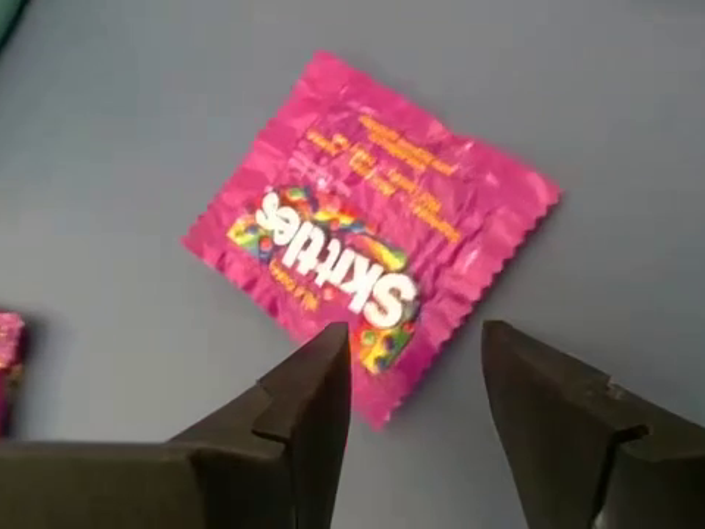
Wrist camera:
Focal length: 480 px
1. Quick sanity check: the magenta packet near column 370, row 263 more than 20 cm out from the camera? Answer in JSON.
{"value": false}
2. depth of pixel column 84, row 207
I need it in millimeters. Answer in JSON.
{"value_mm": 203}
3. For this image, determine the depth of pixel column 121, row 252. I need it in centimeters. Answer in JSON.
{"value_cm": 18.5}
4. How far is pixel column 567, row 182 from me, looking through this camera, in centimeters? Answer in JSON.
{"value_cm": 10.6}
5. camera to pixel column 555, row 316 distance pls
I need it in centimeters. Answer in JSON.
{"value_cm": 10.3}
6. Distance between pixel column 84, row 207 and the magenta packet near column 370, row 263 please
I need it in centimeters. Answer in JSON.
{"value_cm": 14.3}
